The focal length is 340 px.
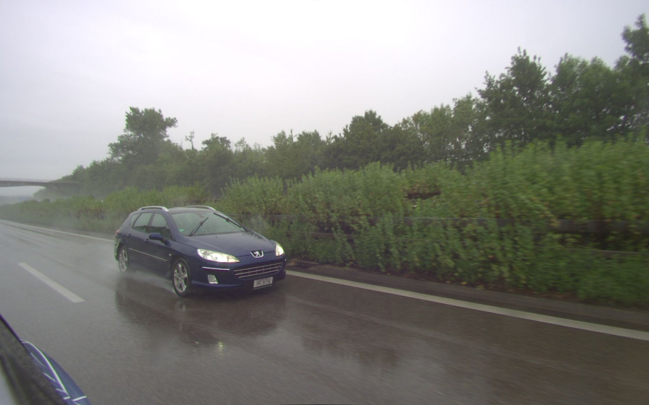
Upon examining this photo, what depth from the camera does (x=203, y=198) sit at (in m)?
17.1

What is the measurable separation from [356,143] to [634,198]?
32387mm

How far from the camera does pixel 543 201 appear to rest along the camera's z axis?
5.18 m

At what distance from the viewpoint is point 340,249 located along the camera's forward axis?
25.0ft

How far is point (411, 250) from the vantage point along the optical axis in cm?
658

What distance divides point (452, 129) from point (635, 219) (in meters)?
24.4

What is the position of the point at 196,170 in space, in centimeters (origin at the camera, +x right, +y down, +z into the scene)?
(-2153, -516, 5892)

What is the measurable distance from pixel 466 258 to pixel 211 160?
48044mm

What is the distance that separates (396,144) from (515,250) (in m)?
26.6

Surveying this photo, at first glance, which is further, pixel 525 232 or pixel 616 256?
pixel 525 232

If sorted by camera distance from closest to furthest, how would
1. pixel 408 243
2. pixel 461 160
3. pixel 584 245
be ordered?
pixel 584 245 < pixel 408 243 < pixel 461 160

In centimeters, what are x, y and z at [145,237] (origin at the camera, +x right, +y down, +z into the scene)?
(-352, 71, 682)

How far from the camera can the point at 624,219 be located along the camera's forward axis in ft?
15.1

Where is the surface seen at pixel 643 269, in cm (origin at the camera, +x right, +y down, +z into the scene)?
(419, 85, 436)

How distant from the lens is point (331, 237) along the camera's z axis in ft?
26.4

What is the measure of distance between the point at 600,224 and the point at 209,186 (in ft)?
163

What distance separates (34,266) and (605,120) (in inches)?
1116

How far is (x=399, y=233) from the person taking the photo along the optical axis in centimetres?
690

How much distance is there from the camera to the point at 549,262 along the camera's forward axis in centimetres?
503

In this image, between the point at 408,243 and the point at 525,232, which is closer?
the point at 525,232

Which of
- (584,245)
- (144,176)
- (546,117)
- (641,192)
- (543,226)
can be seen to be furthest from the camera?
(144,176)

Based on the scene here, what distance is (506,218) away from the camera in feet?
18.2
